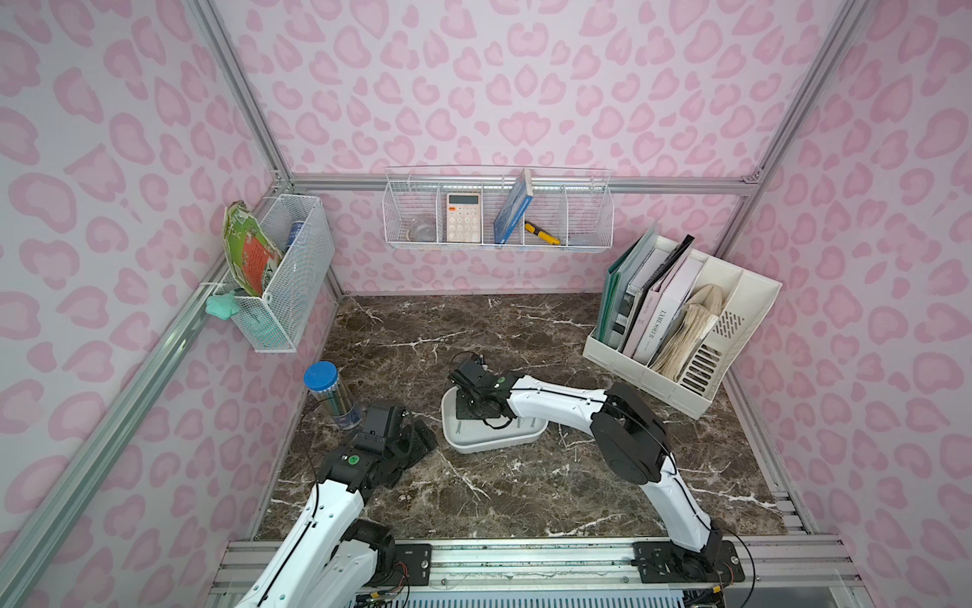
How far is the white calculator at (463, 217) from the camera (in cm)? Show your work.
True size ≈ 12.7 cm
Endpoints: (463, 192), (463, 242)
Size in pixels = 242 − 192 = 50 px
Focal length ≈ 380 px
Distance = focal length × true size / size in pixels = 380 × 12.7 / 50 = 96.5 cm
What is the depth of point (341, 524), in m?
0.507
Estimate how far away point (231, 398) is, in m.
0.792
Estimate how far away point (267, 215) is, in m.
0.849
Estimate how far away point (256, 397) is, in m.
0.885
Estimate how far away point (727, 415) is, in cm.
95.5
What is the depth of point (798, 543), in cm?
78.0
